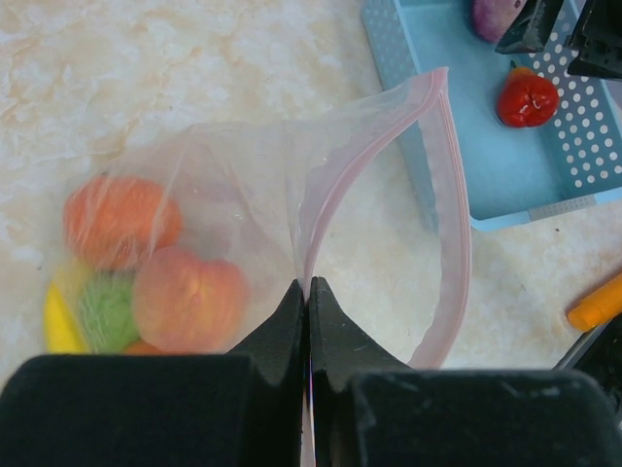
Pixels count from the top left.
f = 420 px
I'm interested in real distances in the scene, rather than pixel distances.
What distance separates the spot at pixel (43,93) from the spot at pixel (498,224)?
0.431 metres

So how far away from us is the spot at pixel (606,351) in this picture?
0.455 metres

Tell me the distance from the camera to the spot at pixel (321,78).
0.452 metres

Let me check the distance from the spot at pixel (606,351) to the spot at pixel (191,63).
0.538 metres

Give me the range from the camera to the spot at pixel (498,224).
0.370 metres

distance from camera to the spot at pixel (541,348)?
0.452 metres

